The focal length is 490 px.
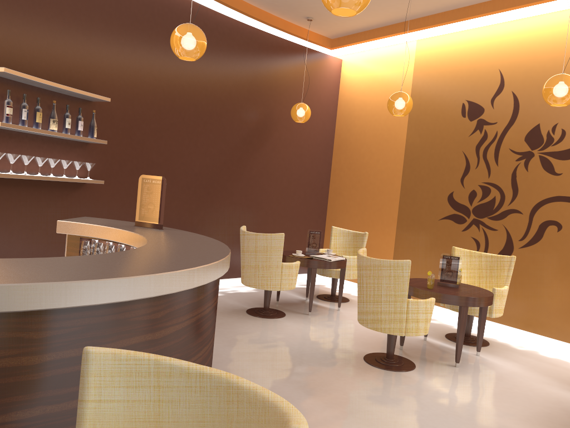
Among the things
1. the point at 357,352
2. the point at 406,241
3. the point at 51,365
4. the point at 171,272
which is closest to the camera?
the point at 51,365

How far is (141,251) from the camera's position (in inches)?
105

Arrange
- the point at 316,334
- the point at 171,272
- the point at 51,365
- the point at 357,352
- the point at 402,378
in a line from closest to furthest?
the point at 51,365, the point at 171,272, the point at 402,378, the point at 357,352, the point at 316,334

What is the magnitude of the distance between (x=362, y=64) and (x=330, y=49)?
0.59m

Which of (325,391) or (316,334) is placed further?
(316,334)

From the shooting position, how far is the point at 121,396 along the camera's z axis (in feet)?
4.60

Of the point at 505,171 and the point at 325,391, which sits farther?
the point at 505,171

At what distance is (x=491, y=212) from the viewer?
628 centimetres

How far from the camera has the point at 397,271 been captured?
13.7 feet

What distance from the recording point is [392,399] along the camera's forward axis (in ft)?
12.3

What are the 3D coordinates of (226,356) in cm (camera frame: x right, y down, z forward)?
(-52, 125, 433)

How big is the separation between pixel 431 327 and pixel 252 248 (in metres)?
2.40

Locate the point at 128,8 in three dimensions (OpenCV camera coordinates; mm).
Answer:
(-1765, -2325, 5580)

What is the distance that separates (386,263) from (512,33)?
3865mm

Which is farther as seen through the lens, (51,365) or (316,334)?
(316,334)

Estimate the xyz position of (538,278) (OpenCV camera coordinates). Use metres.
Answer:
(2.98, 0.76, 5.81)

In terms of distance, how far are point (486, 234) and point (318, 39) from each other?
13.0 feet

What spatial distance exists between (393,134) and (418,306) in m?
3.91

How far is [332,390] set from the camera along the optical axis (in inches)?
150

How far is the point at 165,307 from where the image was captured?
2.25 meters

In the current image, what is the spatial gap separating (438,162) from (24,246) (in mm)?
5233

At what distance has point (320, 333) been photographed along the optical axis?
5.31 metres

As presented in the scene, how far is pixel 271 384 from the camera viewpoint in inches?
150
